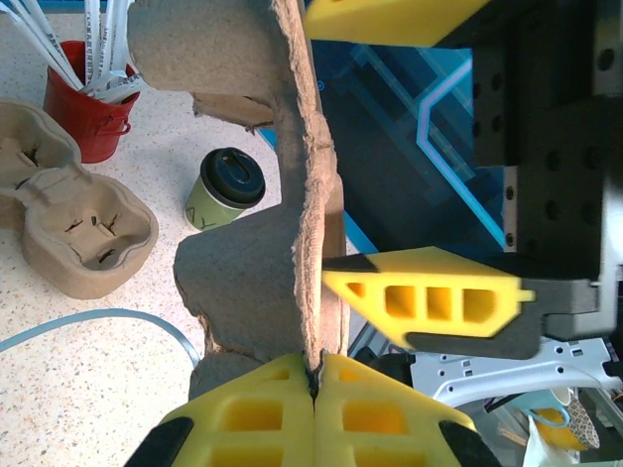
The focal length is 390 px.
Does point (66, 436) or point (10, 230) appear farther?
point (10, 230)

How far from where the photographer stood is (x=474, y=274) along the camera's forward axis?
4.58 inches

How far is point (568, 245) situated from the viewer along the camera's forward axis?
12.0 centimetres

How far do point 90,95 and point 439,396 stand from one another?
20.59 inches

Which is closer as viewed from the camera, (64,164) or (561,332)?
(561,332)

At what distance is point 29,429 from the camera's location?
1.141 feet

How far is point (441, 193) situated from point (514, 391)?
37.7 centimetres

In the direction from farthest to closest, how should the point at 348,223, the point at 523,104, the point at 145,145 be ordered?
the point at 348,223 → the point at 145,145 → the point at 523,104

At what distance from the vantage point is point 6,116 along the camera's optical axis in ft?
1.257

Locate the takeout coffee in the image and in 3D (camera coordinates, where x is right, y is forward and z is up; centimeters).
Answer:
[225, 191], at (-10.5, 47.3, 5.1)

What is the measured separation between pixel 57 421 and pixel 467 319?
0.409m

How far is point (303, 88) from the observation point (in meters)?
0.086

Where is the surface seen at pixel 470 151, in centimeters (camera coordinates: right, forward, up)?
(25.9, 62.8, 13.4)

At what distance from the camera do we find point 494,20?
0.431ft

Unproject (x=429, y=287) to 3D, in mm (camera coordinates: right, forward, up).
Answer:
(36, 119, -16)

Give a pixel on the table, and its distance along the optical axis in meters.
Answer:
(111,374), 0.407 meters

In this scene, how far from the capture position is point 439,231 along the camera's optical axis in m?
0.718

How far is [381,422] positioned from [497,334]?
6.2cm

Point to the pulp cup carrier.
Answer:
[241,285]

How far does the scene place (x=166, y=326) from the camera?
0.463 m
